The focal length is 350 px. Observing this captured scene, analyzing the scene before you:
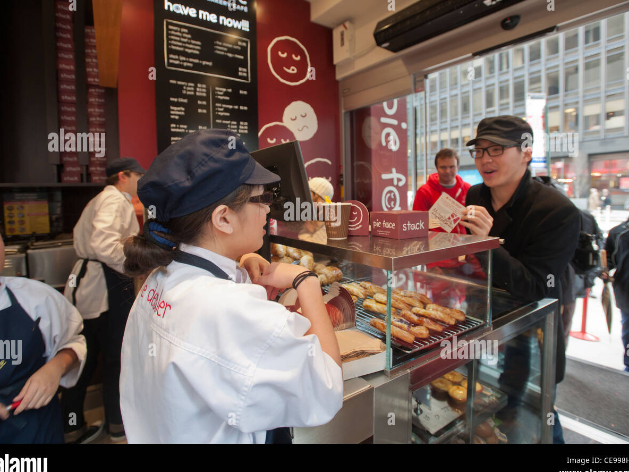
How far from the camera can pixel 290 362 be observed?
682mm

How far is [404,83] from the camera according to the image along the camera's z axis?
3.46 m

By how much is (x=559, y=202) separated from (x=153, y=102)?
2.97 metres

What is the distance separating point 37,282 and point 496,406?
7.19 feet

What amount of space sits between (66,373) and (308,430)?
116cm

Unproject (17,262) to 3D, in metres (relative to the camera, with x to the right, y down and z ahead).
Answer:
(-1.95, 0.18, 2.25)

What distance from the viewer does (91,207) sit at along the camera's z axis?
2380 millimetres

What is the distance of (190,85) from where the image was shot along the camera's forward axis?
3017mm

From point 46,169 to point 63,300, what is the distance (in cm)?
149

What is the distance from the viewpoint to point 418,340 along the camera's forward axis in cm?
118

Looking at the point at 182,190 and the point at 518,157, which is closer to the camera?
the point at 182,190

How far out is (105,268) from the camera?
2.41 m

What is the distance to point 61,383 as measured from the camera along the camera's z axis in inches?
56.3

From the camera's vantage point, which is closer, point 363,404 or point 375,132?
point 363,404

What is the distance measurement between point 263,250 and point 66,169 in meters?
1.83

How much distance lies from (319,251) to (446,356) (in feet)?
1.87

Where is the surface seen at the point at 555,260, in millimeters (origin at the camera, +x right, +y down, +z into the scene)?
(1096, 110, 1576)

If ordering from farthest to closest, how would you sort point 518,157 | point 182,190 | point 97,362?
point 97,362 → point 518,157 → point 182,190

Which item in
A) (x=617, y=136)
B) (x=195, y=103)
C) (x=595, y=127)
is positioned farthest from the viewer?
(x=595, y=127)

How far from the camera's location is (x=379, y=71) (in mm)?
3680

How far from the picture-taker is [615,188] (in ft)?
11.9

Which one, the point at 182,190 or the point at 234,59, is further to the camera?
the point at 234,59

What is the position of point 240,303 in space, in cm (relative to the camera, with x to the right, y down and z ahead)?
(-14, 13, 67)
